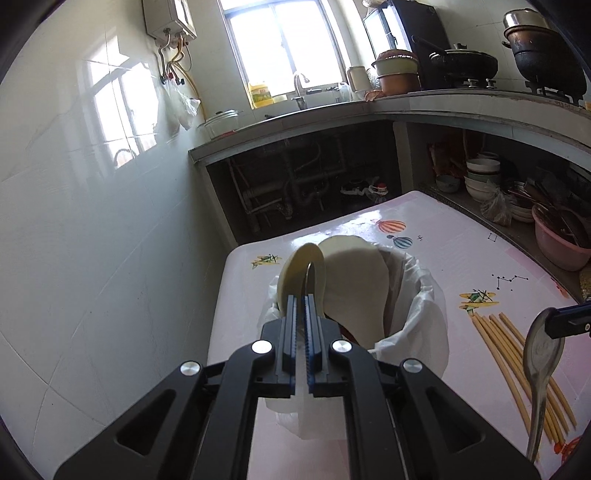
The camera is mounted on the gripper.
The depth of the counter at <406, 103> is 644 mm.
The spot at <267, 165> is at a depth of 1489 mm.
The depth of the spot at <388, 136> is 1110 mm.
Relative to the camera, the spot at <414, 76> sits at a depth of 692 mm.
In this image, the depth of the spot at <297, 146> is roughly 1143 mm.
